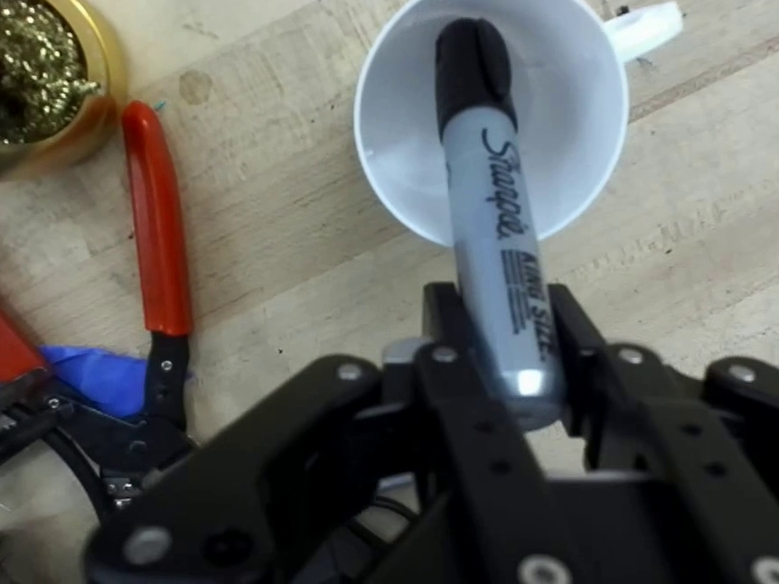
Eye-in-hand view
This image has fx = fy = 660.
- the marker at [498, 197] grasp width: 0.8in.
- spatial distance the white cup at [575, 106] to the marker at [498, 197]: 1.8in.
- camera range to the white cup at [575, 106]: 7.6in.
